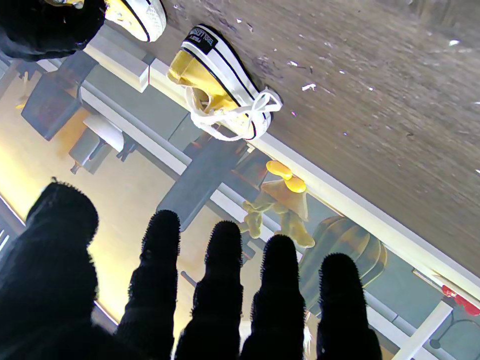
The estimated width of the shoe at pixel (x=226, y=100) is 3.6 inches.
